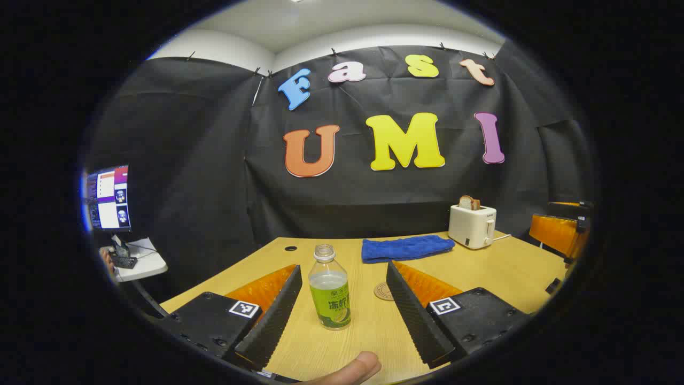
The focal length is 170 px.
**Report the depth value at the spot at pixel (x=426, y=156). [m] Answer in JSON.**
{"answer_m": 0.639}

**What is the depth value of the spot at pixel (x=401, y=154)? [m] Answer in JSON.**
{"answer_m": 0.667}

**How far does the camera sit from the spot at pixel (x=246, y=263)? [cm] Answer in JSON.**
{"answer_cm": 46.5}

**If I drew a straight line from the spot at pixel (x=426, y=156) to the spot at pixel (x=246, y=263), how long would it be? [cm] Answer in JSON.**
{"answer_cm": 82.7}

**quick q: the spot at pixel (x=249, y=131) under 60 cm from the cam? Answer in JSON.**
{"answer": false}

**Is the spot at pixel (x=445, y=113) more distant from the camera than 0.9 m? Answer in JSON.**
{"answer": false}

